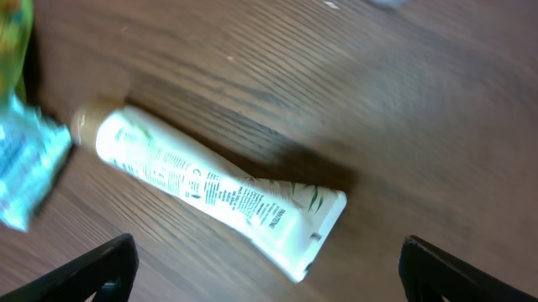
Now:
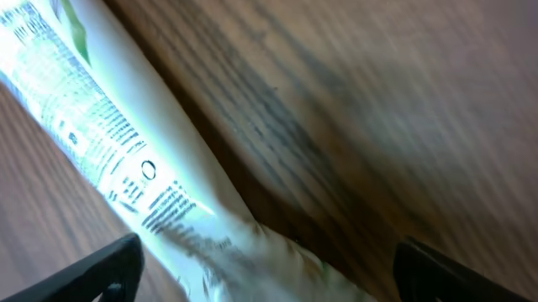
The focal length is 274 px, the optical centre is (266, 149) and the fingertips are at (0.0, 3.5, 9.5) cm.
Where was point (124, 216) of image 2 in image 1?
[196, 204]
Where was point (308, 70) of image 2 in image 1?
[252, 95]
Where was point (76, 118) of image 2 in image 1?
[159, 166]
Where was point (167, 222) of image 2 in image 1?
[215, 193]
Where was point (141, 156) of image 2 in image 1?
[191, 169]
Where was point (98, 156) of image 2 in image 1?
[174, 178]
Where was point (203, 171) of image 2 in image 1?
[218, 164]
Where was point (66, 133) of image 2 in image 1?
[157, 175]
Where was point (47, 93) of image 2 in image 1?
[145, 160]
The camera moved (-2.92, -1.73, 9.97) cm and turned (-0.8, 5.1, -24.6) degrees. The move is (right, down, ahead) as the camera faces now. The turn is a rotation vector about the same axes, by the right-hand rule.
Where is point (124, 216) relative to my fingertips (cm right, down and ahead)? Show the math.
In image 1: (196, 204)
Lens distortion: small
With the camera's turn undone = (196, 204) rotated by (0.8, -5.1, 24.6) degrees = (154, 161)
Disparity in y = 161 - 216 = -55 px
Pixels from centre = 161 - 149 = 12 px
Depth = (focal length * move down - pixels from centre * move ahead) / disparity = (274 * (-1.73) - 12 * 9.97) / (-55) = (-474.02 - 119.64) / (-55) = -593.66 / (-55) = 10.8 cm
Right of the camera = (x - centre x) * depth / focal length = (124 - 266) * 10.8 / 274 = -5.6 cm
Down from the camera = (y - centre y) * depth / focal length = (216 - 149) * 10.8 / 274 = 2.6 cm
From the fingertips = (right, down, depth) - fingertips = (-5.6, 2.6, 10.8) - (0.0, 3.5, 9.5) = (-5.6, -0.9, 1.3) cm
Is that point where the fingertips would close? no
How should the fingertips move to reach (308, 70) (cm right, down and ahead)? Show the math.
In image 1: (252, 95)
Lens distortion: small
With the camera's turn undone = (252, 95) rotated by (0.8, -5.1, 24.6) degrees = (253, 85)
Disparity in x = 253 - 308 = -55 px
Pixels from centre = 253 - 266 = -13 px
Depth = (focal length * move right - pixels from centre * move ahead) / disparity = (274 * (-2.92) - (-13) * 9.97) / (-55) = (-800.08 - (-129.61)) / (-55) = -670.47 / (-55) = 12.2 cm
Right of the camera = (x - centre x) * depth / focal length = (308 - 266) * 12.2 / 274 = 1.9 cm
Down from the camera = (y - centre y) * depth / focal length = (70 - 149) * 12.2 / 274 = -3.5 cm
From the fingertips = (right, down, depth) - fingertips = (1.9, -3.5, 12.2) - (0.0, 3.5, 9.5) = (1.9, -7.0, 2.7) cm
Is that point where the fingertips would close? no
